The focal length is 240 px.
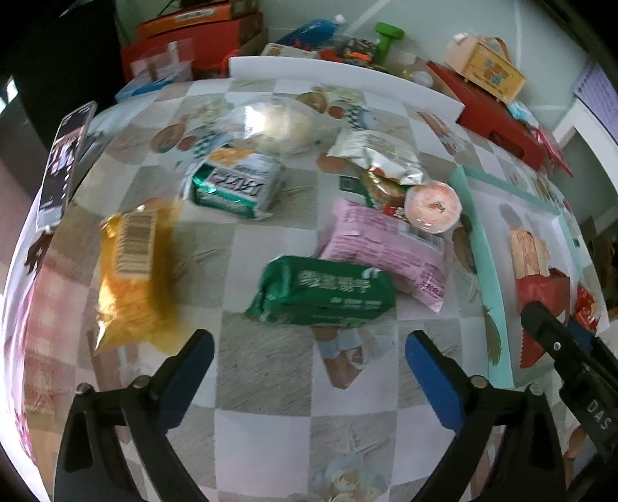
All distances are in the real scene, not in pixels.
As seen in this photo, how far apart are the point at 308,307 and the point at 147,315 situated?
0.297 feet

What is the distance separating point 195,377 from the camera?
8.4 cm

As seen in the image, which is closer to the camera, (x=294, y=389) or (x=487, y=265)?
(x=294, y=389)

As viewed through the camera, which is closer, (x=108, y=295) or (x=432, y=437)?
(x=108, y=295)

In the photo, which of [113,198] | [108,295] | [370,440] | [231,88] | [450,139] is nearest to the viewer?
[108,295]

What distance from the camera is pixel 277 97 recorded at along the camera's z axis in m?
0.181

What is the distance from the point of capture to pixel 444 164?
24.2 cm

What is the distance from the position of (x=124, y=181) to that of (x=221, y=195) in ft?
0.427

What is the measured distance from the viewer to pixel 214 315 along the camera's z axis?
0.147 m

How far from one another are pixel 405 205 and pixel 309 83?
23.3cm

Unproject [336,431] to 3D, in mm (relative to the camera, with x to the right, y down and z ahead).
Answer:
(19, 109, 127)

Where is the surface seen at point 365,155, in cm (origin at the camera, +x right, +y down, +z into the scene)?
(4.5, -8.7, 16.8)

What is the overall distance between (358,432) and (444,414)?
8.6cm

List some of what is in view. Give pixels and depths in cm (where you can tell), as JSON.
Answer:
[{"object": "pudding cup", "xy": [433, 209], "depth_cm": 16.7}, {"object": "tablecloth", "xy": [263, 436], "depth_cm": 12.1}, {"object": "pink pack", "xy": [386, 247], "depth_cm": 14.3}, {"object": "clear-wrapped bun", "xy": [278, 124]}, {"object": "silver bag", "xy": [379, 158], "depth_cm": 16.8}, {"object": "white-green pack", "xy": [236, 185], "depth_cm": 15.7}]

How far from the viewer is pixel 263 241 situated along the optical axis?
171 millimetres

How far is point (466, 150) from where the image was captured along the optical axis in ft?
0.862

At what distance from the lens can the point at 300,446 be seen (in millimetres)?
121

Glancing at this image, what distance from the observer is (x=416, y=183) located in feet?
0.547
